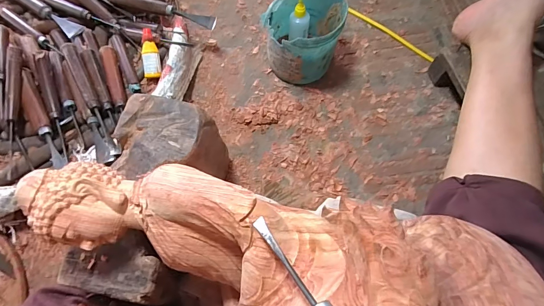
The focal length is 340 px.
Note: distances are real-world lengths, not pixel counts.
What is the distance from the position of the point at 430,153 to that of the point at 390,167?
0.203 feet

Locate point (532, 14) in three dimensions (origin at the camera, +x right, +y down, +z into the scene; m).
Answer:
(0.313, -0.168, 0.408)

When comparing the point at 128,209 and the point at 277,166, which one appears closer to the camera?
the point at 128,209

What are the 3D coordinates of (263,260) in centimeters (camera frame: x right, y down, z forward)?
(-0.7, 7.6, 24.4)

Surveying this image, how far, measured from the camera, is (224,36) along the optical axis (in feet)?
1.879

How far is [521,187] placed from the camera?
35.5 centimetres

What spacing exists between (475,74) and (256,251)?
0.383 metres

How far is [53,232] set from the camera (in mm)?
263

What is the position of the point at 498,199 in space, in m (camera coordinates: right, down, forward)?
(0.229, 0.046, 0.352)

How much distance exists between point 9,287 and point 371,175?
537 mm

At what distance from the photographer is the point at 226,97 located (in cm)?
53.8

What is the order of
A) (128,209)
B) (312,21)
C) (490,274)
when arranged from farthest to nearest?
(312,21) → (128,209) → (490,274)

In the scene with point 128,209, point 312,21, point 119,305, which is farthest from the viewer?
point 312,21

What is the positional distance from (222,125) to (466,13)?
0.385 m

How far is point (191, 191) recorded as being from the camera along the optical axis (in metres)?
0.250

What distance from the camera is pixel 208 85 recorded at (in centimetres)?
54.5

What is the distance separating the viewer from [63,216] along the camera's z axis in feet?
0.864

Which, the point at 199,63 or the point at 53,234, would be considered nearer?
the point at 53,234

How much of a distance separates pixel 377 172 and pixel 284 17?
277 mm

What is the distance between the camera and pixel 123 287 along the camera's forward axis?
0.309 meters

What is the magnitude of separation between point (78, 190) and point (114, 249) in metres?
0.081

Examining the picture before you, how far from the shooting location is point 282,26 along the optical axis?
0.533m

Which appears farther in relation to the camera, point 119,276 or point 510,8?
point 510,8
